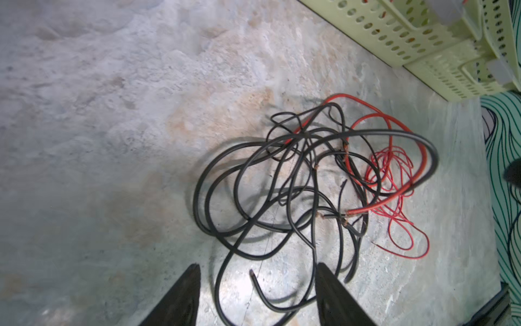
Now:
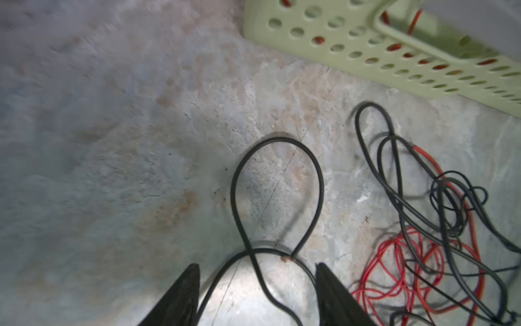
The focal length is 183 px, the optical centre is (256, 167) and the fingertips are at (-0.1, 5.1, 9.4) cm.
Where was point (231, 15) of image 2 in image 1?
out of view
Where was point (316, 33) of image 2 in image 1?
out of view
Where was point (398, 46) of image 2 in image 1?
[385, 14]
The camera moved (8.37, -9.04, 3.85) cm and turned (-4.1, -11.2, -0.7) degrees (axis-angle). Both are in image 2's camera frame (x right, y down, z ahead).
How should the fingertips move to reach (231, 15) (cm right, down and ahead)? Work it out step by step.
Match in image 1: out of view, so can't triangulate
Estimated depth ≈ 12.2 cm
Right of the camera ≈ -1.7 cm
Down from the camera ≈ -9.5 cm
Offset = (right, down, depth) - fingertips = (-1.7, -9.5, 12.2) - (-0.1, 5.1, 9.4) = (-1.6, -14.6, 2.8) cm
Would the fingertips close on that exact spot? no
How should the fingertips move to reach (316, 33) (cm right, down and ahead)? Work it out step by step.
Match in image 1: out of view, so can't triangulate
Estimated depth ≈ 10.7 cm
Right of the camera ≈ 3.5 cm
Down from the camera ≈ -7.4 cm
Offset = (right, down, depth) - fingertips = (3.5, -7.4, 10.7) - (-0.1, 5.1, 9.4) = (3.6, -12.5, 1.3) cm
Would the fingertips close on that exact spot? no
